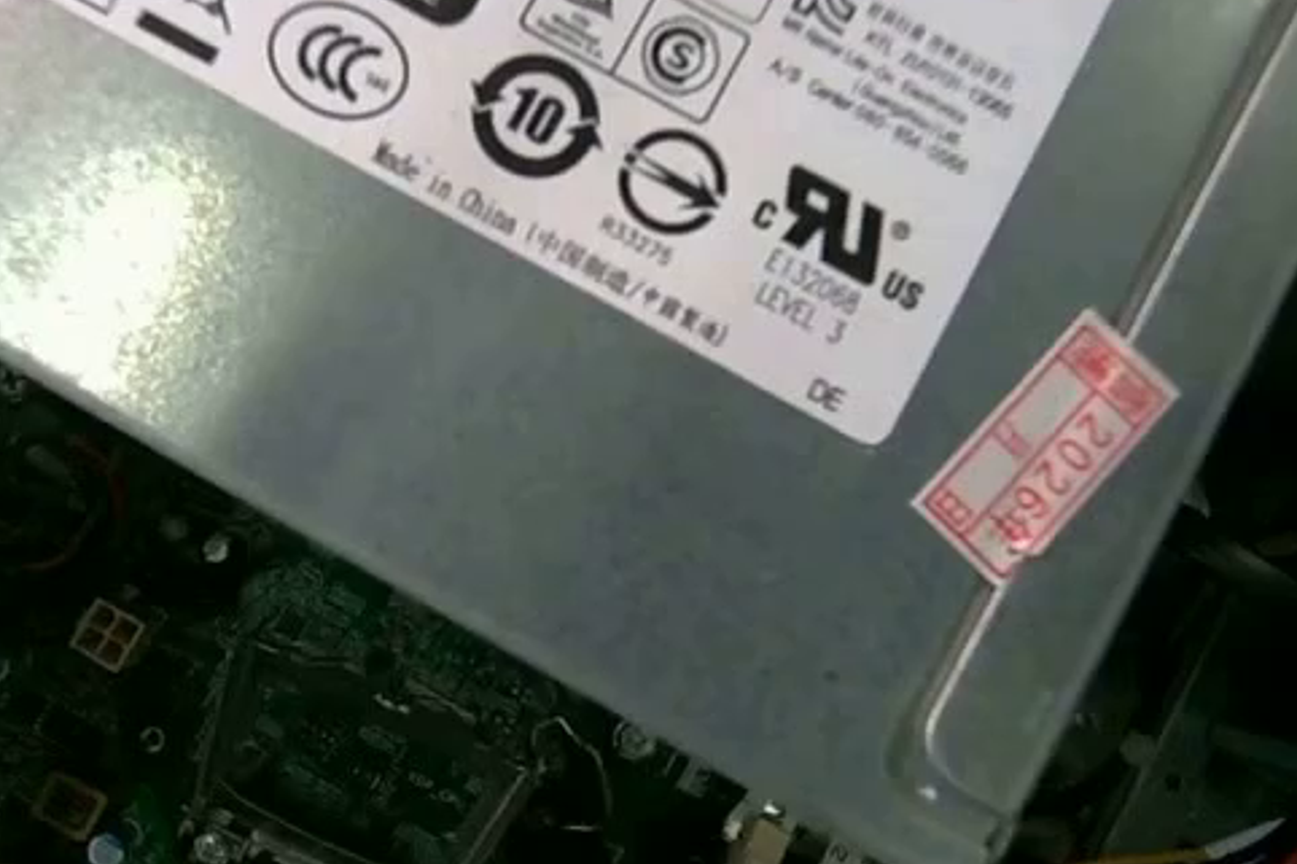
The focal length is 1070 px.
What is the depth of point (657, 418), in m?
0.058
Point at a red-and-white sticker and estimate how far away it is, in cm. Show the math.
Pixel: (1023, 475)
Endpoints: (959, 547), (1134, 353)
Apparent size = √((1134 − 959)² + (547 − 353)²) = 261 px
Real size ≈ 1.5 cm
Depth = focal length × real size ÷ apparent size = 1070 × 1.5 ÷ 261 = 6.1 cm
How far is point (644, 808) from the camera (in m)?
0.197
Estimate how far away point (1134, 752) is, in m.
0.184
